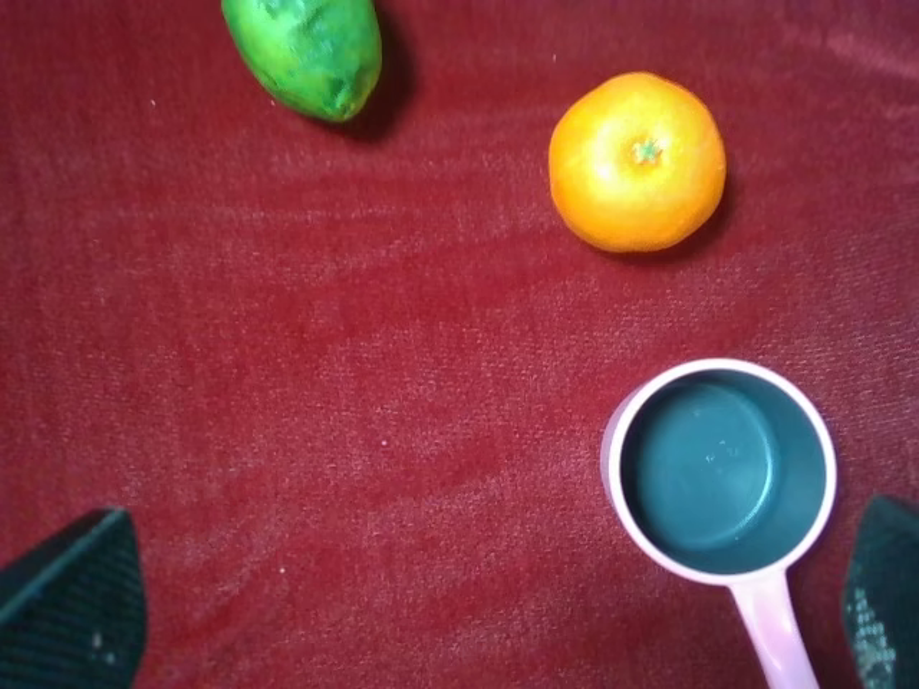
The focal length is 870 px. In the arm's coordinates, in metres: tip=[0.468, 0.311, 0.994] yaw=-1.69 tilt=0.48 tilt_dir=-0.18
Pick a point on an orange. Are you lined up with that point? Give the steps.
Orange: pixel (636, 150)
Where the gripper would land: (455, 461)
Error right in the picture ≈ 0.073 m
Error up in the picture ≈ 0.127 m
Picture right, in the arm's axes = (cos(yaw), sin(yaw)) = (cos(-1.69), sin(-1.69)) = (-0.119, -0.993)
Picture up, in the arm's axes = (-sin(yaw), cos(yaw)) = (0.993, -0.119)
Move = error right × picture right + error up × picture up = 0.073 × (-0.119, -0.993) + 0.127 × (0.993, -0.119) = (0.117, -0.088) m
New position = tip + move = (0.468, 0.311) + (0.117, -0.088) = (0.585, 0.223) m
Length of the move = √(0.117² + (-0.088)²) = 0.146 m
Lined up (within 0.02 m)? 0.146 ≥ 0.02, so no
